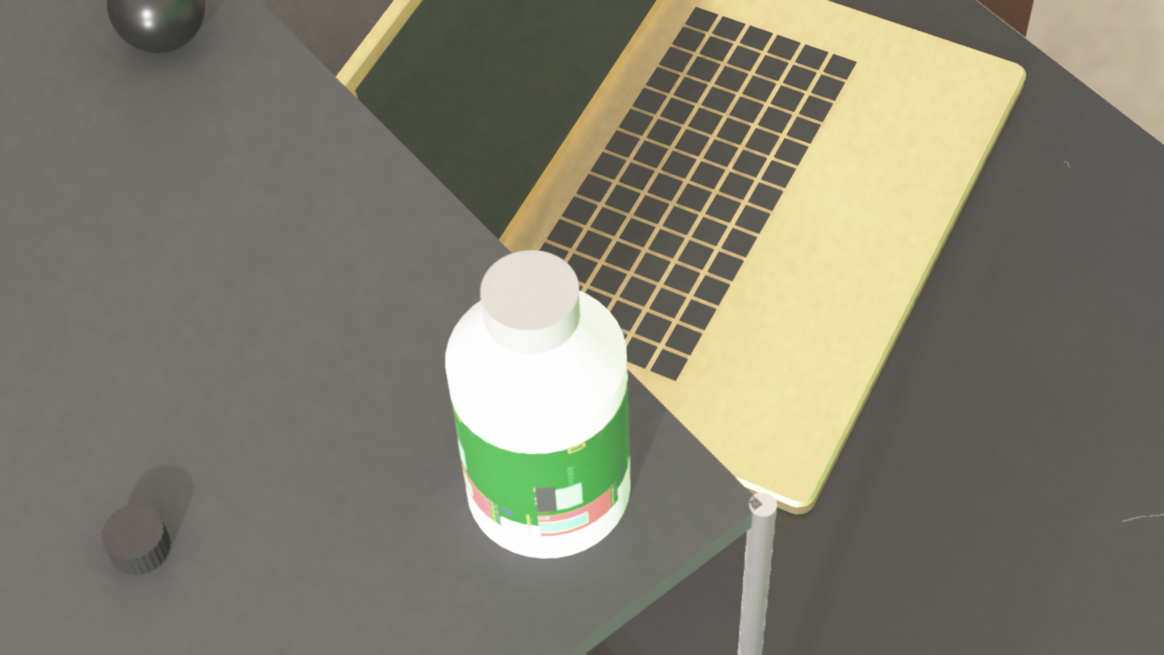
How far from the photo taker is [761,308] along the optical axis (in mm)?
1102

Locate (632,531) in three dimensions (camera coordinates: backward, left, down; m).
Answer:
(-0.671, -0.018, 0.071)

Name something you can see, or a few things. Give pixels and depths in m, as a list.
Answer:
- cap [135, 539]: 0.662 m
- bottle [541, 408]: 0.596 m

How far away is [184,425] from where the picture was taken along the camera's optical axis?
2.303 ft

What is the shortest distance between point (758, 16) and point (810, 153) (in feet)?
0.381

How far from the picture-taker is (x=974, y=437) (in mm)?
1063

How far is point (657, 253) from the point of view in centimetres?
112.6

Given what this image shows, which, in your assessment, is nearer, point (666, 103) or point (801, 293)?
point (801, 293)

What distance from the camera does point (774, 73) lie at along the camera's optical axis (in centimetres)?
120.1

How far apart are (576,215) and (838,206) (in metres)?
0.156

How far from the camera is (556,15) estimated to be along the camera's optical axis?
3.637 ft

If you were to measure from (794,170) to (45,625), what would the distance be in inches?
24.37

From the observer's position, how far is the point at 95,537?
0.677 metres

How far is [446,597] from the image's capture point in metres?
0.659

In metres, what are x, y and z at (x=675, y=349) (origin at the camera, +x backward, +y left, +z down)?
(-1.088, -0.053, 0.013)

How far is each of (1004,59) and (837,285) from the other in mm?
206

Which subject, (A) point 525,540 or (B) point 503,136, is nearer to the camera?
(A) point 525,540

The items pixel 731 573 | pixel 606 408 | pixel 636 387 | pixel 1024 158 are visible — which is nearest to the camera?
pixel 606 408
